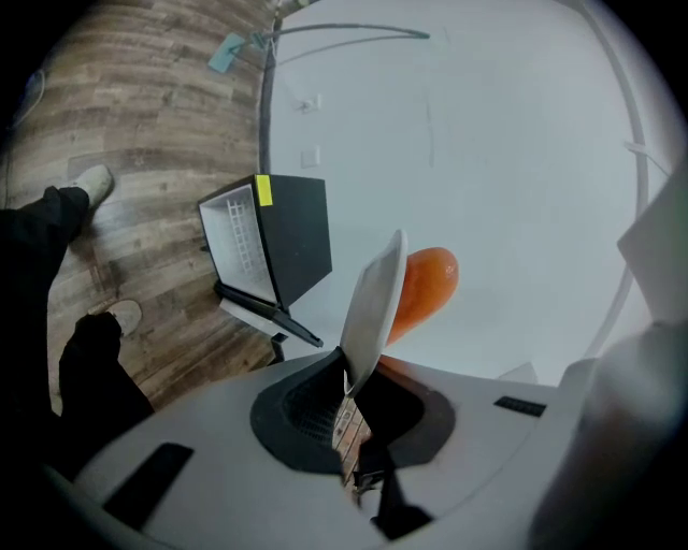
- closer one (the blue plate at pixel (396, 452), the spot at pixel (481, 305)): No blue plate in view.
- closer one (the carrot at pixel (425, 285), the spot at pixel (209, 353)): The carrot at pixel (425, 285).
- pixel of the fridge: (282, 231)
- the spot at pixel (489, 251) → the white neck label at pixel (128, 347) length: Can't see any white neck label.
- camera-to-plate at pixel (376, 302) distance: 85 millimetres.
